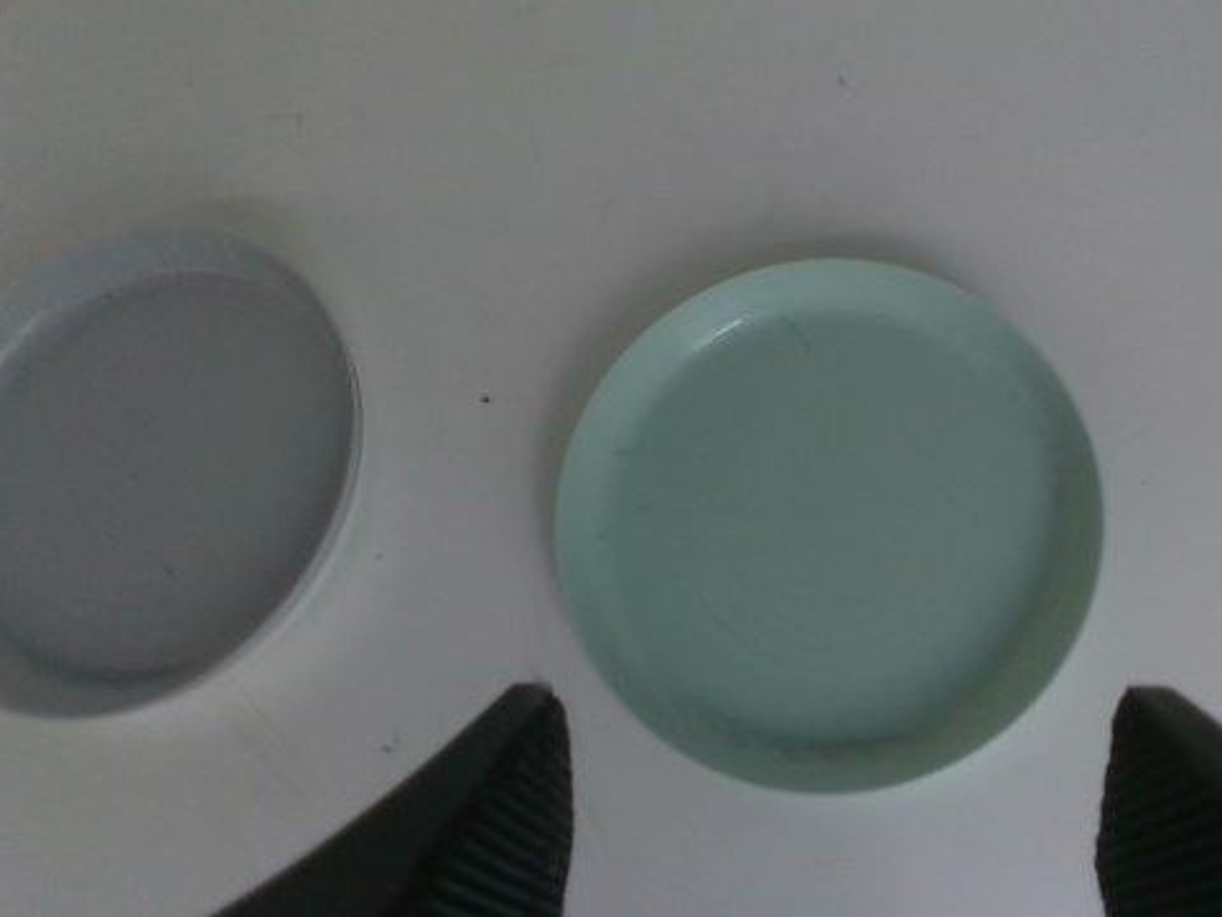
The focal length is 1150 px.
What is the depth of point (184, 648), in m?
0.40
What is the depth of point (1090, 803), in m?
0.36
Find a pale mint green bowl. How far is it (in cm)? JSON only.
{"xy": [828, 520], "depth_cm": 39.6}
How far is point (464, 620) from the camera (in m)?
0.40
